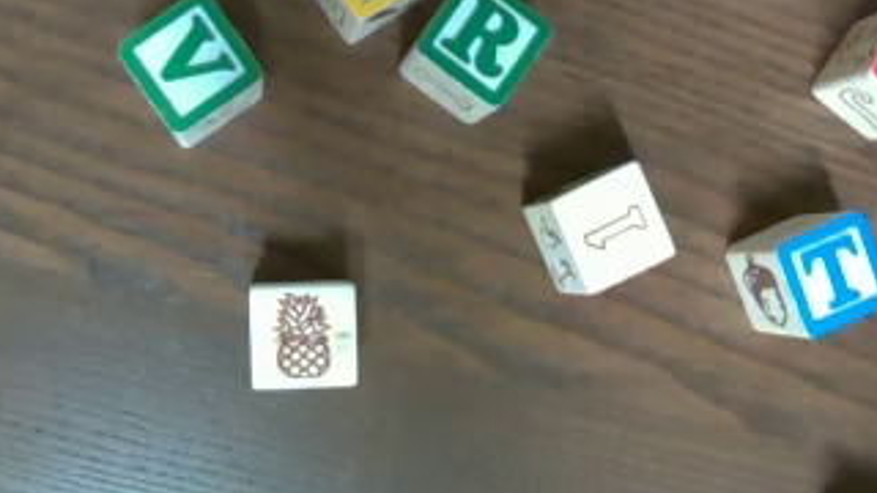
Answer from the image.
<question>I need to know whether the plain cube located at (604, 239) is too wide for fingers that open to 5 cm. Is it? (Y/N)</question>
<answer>N.</answer>
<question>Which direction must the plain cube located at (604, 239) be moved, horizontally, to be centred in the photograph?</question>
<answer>left</answer>
